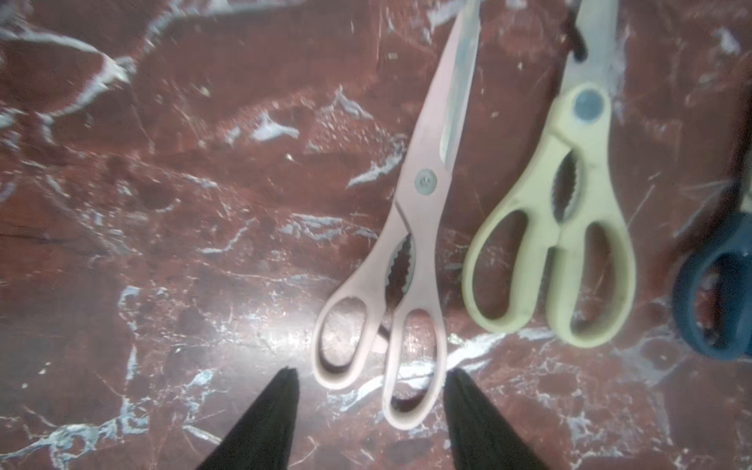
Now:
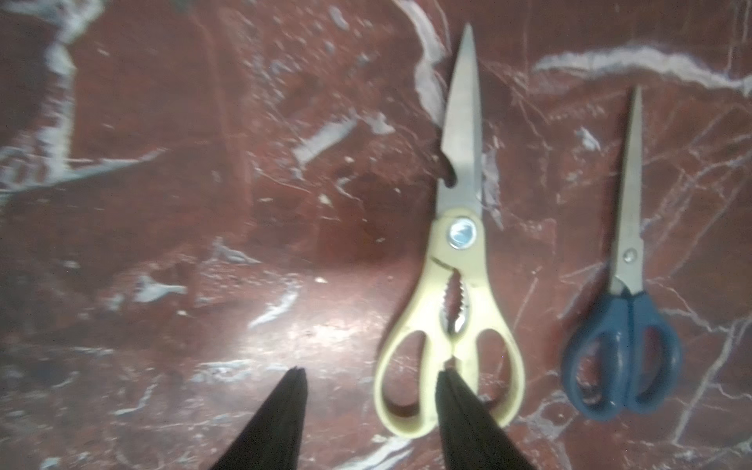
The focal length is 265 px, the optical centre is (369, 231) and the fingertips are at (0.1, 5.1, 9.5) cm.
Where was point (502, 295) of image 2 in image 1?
[618, 190]
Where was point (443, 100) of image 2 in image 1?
out of view
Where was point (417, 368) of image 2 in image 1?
[510, 261]
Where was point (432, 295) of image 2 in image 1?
[546, 172]
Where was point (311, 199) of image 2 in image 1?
[434, 63]
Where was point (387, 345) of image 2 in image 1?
[487, 222]
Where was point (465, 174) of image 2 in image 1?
[596, 50]
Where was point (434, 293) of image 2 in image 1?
[549, 169]
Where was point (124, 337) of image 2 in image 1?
[231, 172]
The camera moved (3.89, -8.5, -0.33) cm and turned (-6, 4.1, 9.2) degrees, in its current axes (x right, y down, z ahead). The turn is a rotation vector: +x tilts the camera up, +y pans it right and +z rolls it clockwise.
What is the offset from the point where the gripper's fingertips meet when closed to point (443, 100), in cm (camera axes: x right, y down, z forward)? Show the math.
Match in image 1: out of view, so can't triangulate
Depth ~ 12.8 cm
Right of the camera ~ 3.6 cm
Down from the camera ~ -5.9 cm
Offset = (right, down, depth) - fingertips = (3.6, -5.9, 12.8) - (0.1, 5.1, 9.5) = (3.5, -11.0, 3.3) cm
Between the fingers? no
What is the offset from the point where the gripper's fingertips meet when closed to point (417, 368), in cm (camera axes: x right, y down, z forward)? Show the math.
Match in image 1: (510, 261)
Lens distortion: small
With the camera's turn undone = (510, 261) rotated by (6, -4.1, -9.2) degrees = (487, 212)
Disparity in y = 212 - 368 = -156 px
Pixels from centre = 212 - 231 = -19 px
Depth = (focal length * move down - pixels from centre * move ahead) / disparity = (265 * (-8.5) - (-19) * (-0.33)) / (-156) = (-2252.5 - 6.27) / (-156) = -2258.77 / (-156) = 14.5 cm
Right of the camera ~ 2.7 cm
Down from the camera ~ 7.0 cm
Offset = (right, down, depth) - fingertips = (2.7, 7.0, 14.5) - (0.1, 5.1, 9.5) = (2.6, 1.9, 5.0) cm
Between the fingers? no
